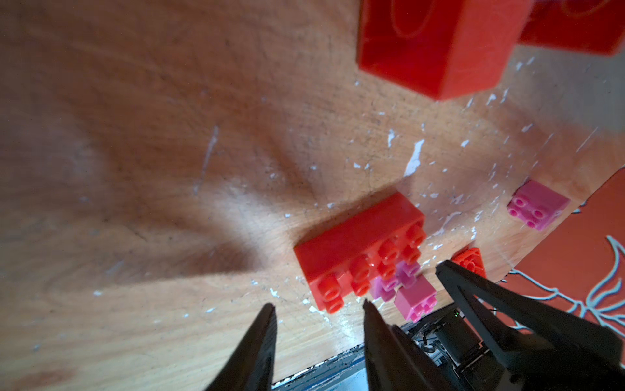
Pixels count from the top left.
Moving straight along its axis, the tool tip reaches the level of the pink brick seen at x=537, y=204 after 107 mm.
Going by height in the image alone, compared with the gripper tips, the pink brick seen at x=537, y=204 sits higher.
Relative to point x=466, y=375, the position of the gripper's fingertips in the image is higher.
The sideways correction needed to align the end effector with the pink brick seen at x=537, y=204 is 199 mm right.
